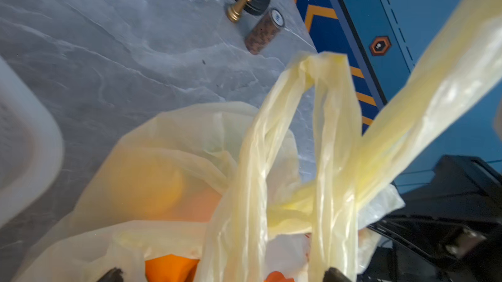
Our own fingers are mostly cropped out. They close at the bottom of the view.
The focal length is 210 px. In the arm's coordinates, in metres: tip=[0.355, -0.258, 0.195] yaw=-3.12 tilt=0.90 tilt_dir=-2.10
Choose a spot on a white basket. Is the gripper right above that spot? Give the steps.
White basket: at (4, 165)
Spot straight below the gripper: (139, 245)
Offset right in the image ≈ -0.126 m
Offset up in the image ≈ 0.071 m
Image right, in the arm's axes = (cos(yaw), sin(yaw)) = (cos(-3.12), sin(-3.12)) = (-1.000, -0.022)
Image up, in the arm's axes = (-sin(yaw), cos(yaw)) = (0.022, -1.000)
Move = offset right × image right + offset up × image up = -0.126 × (-1.000, -0.022) + 0.071 × (0.022, -1.000) = (0.128, -0.068) m
Goal = tip + move = (0.355, -0.258) + (0.128, -0.068) = (0.483, -0.326) m
Distance to move = √(0.128² + (-0.068)²) = 0.145 m
Lined up (within 0.02 m)? 0.145 ≥ 0.02, so no
